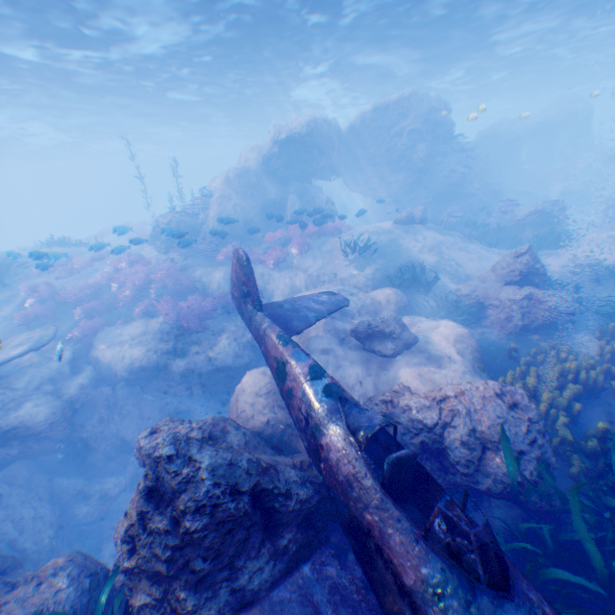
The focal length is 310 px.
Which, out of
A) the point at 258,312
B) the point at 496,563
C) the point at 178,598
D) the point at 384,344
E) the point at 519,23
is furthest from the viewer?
the point at 519,23

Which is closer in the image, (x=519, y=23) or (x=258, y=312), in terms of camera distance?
(x=258, y=312)

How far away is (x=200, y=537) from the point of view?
10.8 feet

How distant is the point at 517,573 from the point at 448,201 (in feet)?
76.8

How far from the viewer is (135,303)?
15.3m

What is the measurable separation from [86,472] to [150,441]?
30.3ft

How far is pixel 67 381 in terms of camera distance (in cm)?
1110

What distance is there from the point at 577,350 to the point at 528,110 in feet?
217

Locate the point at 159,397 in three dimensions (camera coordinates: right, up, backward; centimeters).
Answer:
(-614, -372, -1272)

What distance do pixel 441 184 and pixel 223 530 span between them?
2395cm

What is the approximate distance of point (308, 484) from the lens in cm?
435

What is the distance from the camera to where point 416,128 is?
20766mm

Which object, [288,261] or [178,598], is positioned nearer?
[178,598]

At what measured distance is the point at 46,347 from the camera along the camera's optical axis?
12.9 meters

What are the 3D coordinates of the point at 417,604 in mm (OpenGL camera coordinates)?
(1049, -2835, -2932)

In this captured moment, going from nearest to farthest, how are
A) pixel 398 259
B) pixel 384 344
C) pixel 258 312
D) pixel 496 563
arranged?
pixel 496 563 → pixel 258 312 → pixel 384 344 → pixel 398 259

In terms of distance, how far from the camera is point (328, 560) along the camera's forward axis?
3.93 m

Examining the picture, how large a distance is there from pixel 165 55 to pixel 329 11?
9.91m

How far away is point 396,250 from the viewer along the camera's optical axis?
14789mm

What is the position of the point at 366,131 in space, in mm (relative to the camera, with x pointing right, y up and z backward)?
(4165, 12427, -21672)

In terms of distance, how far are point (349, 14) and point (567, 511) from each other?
846 inches

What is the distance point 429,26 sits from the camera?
59.6 ft
